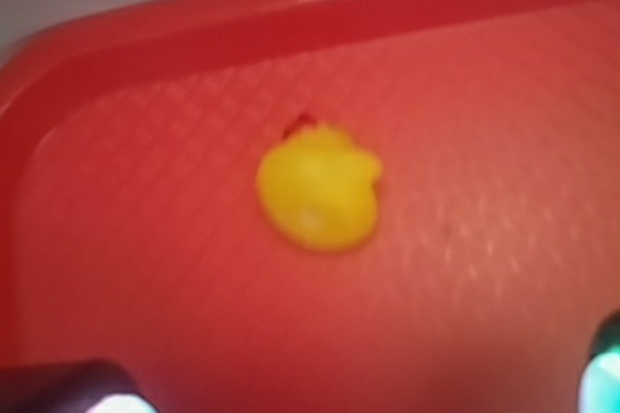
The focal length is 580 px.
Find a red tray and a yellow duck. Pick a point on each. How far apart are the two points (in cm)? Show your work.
Red tray: pixel (577, 98), depth ≈ 16.3 cm
Yellow duck: pixel (314, 182), depth ≈ 14.5 cm
Offset in the image plane ≈ 7.7 cm
Depth offset = 16.3 − 14.5 = 1.8 cm
Straight-line distance = √(offset in the image plane² + depth offset²) = √(7.7² + 1.8²) = 7.9 cm
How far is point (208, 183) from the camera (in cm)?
16.5
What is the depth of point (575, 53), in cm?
16.5
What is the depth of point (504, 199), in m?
0.160
